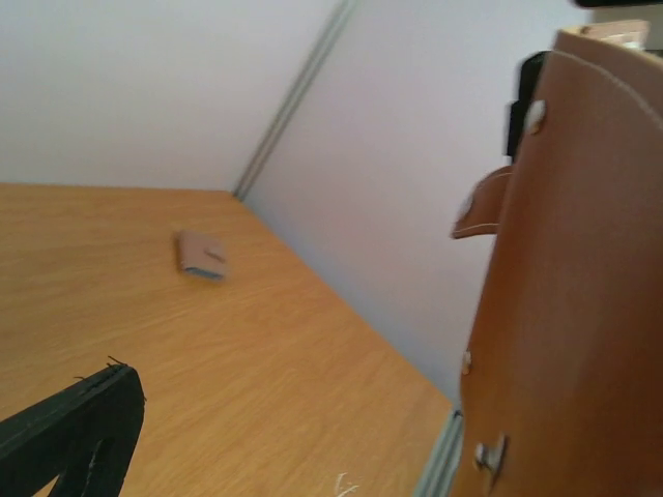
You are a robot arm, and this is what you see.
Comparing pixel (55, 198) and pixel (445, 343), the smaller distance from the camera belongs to pixel (55, 198).
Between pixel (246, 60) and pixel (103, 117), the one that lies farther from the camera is pixel (246, 60).
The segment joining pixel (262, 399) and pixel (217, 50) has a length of 0.590 meters.
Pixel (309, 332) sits 0.717 meters from the camera.
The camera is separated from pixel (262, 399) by 0.536 meters.
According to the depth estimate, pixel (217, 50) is 0.716 meters from the camera.
